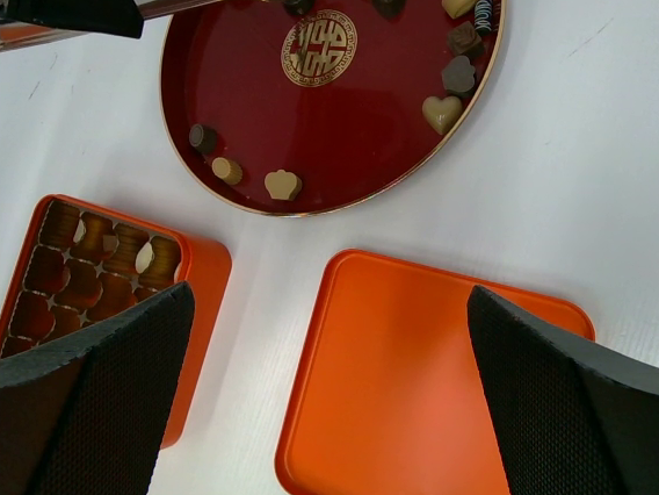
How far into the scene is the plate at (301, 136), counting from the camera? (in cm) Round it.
38 cm
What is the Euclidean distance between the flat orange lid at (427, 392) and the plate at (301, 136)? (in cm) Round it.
22 cm
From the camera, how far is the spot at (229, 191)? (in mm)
385 mm
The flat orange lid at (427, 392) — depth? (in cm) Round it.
31 cm
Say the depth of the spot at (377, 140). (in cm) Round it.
35 cm
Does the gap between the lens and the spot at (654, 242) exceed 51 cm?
No
